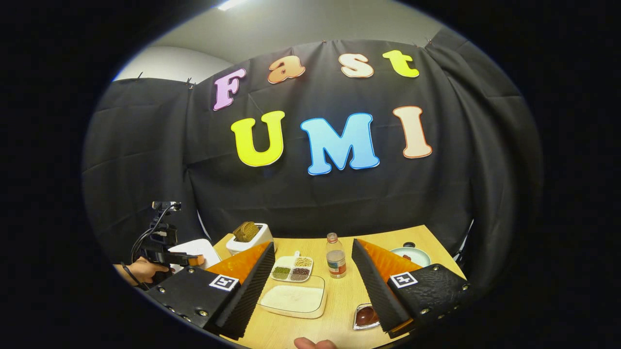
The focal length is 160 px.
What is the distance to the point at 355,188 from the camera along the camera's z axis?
0.721 m

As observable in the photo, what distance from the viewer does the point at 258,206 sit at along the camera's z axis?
0.817 metres

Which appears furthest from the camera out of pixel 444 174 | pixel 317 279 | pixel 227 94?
pixel 227 94

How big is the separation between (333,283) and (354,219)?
40.3cm

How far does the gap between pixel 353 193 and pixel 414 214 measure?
37.4cm

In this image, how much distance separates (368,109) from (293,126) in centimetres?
38.2

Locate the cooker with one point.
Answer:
(194, 248)

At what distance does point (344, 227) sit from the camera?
2.497ft

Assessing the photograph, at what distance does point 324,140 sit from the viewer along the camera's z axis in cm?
71.3

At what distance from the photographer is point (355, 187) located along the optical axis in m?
0.721

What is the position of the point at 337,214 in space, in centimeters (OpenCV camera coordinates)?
(12.8, 21.2, 75.6)

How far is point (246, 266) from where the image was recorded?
8.9cm

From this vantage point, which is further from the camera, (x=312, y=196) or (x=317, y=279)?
(x=312, y=196)

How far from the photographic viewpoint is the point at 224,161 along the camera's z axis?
2.623ft

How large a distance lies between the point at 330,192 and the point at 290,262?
41.1 cm

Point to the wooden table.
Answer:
(339,300)

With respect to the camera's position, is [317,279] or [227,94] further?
[227,94]

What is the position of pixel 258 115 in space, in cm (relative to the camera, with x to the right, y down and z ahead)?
(-28.4, -37.7, 74.0)

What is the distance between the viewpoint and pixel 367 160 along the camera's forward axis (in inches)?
27.30
